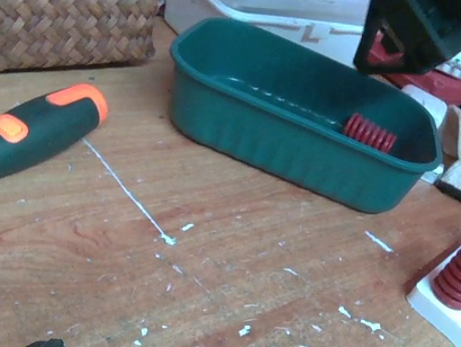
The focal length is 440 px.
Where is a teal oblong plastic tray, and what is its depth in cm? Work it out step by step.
Position in the image: (253, 98)
Opposite edges: (174, 61), (427, 171)
Apparent size = √((427 − 174)² + (171 − 61)²) = 276 px
True size ≈ 21.1 cm
Depth = focal length × true size ÷ apparent size = 440 × 21.1 ÷ 276 = 33.6 cm
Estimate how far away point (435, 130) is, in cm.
40.9
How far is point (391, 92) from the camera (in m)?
0.456
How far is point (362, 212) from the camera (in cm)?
38.2
